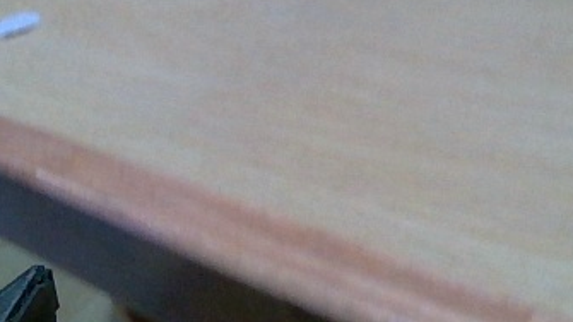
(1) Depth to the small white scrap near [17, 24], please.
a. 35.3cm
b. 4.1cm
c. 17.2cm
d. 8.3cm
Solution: a.
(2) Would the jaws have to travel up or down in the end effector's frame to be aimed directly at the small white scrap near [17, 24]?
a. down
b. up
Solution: a.
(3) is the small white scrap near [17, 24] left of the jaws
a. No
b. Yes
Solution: b.
